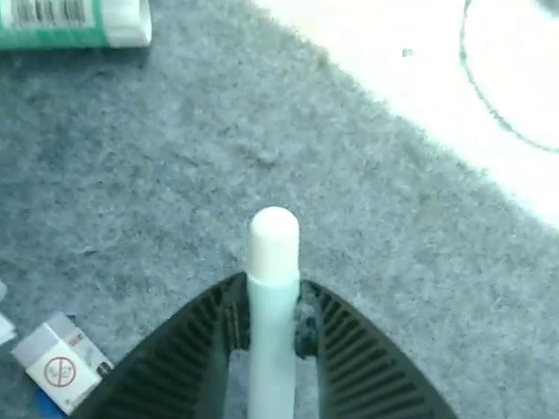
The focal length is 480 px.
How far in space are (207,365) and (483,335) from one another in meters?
0.129

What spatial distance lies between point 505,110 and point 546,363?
101 mm

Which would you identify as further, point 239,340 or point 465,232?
point 465,232

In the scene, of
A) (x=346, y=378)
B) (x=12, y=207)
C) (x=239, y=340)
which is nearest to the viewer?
(x=346, y=378)

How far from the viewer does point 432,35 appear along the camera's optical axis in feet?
0.582

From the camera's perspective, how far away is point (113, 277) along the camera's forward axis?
175mm

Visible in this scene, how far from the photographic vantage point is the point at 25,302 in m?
0.174

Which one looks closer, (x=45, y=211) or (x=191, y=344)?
(x=191, y=344)

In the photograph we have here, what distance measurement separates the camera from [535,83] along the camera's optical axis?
0.180m

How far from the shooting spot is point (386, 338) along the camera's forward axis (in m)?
0.100

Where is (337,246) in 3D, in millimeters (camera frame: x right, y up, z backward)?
(22, -14, -179)

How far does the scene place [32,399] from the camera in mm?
175

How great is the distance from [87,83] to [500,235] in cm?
16.4

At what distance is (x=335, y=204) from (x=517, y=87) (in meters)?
0.084

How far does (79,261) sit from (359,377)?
121 mm

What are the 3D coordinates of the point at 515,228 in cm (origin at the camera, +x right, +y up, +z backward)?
(9.2, -0.7, -18.2)

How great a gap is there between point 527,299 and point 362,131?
0.303 feet

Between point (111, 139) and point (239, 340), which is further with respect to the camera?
point (111, 139)

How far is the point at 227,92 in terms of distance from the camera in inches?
6.86

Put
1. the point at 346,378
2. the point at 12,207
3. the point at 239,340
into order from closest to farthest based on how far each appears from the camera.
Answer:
1. the point at 346,378
2. the point at 239,340
3. the point at 12,207

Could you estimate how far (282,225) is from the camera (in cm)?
11.4

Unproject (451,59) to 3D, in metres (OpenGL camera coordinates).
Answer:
(0.066, 0.057, -0.178)

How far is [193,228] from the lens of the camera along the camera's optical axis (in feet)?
0.577
